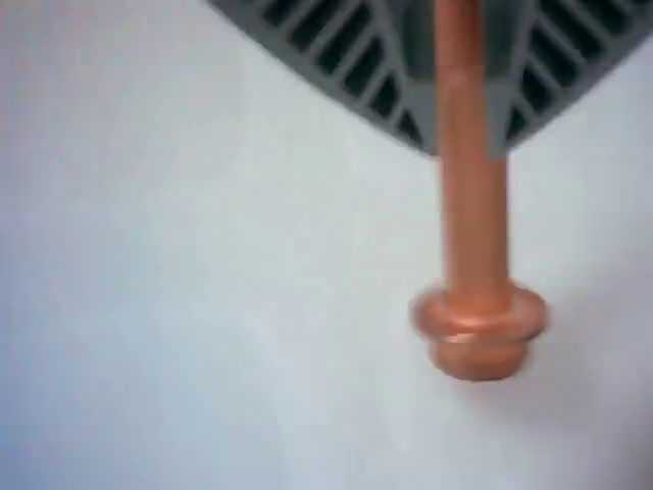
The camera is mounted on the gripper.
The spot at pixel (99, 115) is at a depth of 6.1 inches.
